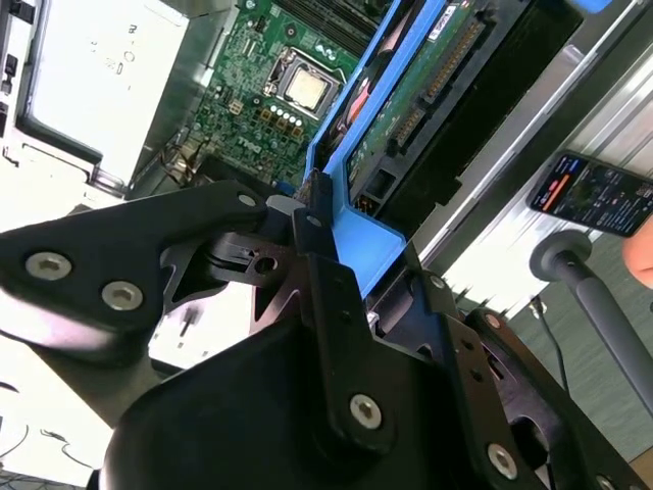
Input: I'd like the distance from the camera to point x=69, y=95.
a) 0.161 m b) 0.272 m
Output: b
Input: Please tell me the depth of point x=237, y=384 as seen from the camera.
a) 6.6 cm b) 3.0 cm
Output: a
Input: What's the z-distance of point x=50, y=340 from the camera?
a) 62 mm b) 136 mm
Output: a
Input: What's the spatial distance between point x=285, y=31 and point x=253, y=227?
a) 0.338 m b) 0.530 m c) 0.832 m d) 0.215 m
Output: a
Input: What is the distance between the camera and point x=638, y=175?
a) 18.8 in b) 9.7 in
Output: a
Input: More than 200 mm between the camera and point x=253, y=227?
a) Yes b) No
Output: b
